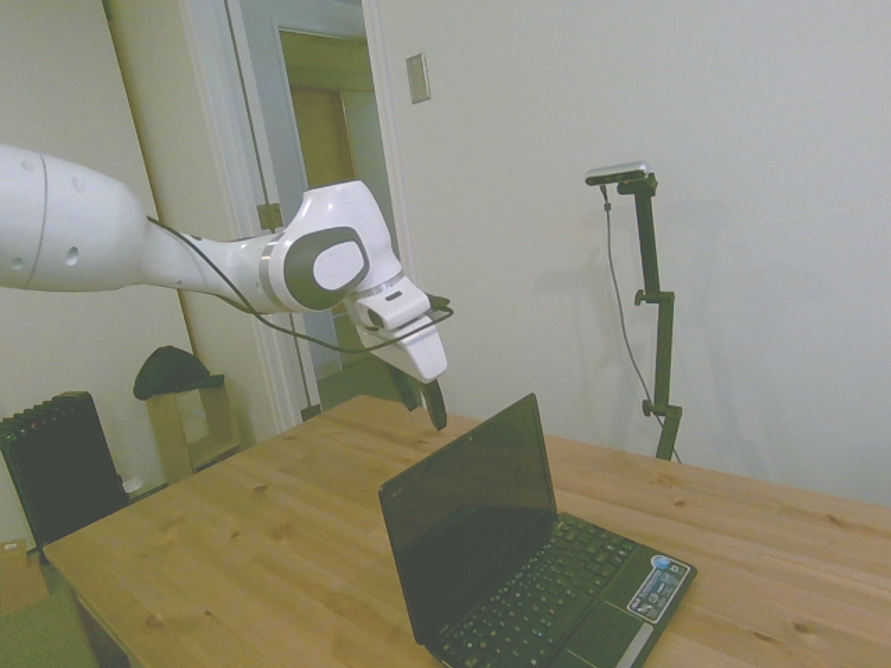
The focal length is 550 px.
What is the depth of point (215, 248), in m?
0.632
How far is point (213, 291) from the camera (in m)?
0.637
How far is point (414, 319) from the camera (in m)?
0.663
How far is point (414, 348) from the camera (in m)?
0.658
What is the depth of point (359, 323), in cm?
70.9
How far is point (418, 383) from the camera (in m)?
0.727
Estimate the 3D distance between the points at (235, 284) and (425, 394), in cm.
27.2
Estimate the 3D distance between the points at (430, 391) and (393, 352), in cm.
7.2
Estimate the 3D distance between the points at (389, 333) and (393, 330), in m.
0.012
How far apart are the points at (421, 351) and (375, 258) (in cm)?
12.7
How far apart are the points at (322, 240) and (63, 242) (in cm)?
24.3
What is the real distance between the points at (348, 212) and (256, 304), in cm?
15.5
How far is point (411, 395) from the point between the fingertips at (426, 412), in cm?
4.3
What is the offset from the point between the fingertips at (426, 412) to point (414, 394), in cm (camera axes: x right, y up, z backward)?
-2.0, 2.3, -3.1
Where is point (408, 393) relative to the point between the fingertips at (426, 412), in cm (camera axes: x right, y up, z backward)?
-2.8, 2.6, -2.5
